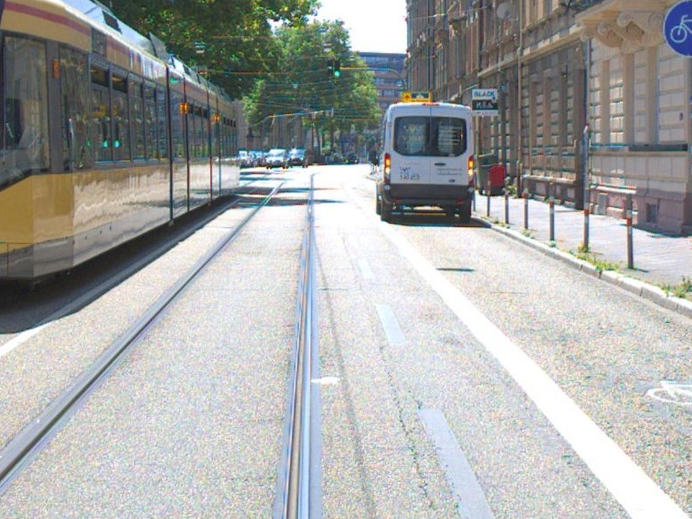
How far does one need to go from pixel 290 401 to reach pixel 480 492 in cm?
259

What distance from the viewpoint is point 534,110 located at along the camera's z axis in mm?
43159

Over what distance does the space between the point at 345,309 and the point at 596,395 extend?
508cm

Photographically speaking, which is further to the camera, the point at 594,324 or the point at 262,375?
the point at 594,324

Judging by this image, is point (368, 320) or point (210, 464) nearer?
point (210, 464)

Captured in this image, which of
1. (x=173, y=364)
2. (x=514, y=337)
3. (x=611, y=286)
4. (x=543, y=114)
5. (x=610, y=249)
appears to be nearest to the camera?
(x=173, y=364)

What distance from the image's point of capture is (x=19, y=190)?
13.6 m

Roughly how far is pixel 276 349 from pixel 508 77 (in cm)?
3748

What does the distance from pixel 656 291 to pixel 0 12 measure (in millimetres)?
7472

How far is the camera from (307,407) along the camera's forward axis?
8.91 meters

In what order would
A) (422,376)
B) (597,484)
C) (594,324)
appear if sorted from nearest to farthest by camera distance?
(597,484) < (422,376) < (594,324)

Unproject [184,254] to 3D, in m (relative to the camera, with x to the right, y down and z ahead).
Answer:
(-2.44, -0.08, 21.63)

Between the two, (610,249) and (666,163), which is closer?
(610,249)

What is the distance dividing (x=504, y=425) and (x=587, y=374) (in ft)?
6.69

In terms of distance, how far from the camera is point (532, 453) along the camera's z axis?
7.42 metres

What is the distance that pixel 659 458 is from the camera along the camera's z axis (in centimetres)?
743

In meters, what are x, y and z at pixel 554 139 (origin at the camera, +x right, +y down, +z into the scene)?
(5.74, -3.16, 39.11)

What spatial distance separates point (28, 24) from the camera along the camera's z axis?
1385cm

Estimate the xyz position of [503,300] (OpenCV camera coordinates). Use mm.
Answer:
(1669, 407, 15157)

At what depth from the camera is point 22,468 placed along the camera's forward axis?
720cm

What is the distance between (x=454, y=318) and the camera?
1335 centimetres

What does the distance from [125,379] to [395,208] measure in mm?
22144

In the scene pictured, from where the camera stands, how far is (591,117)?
33.6 metres
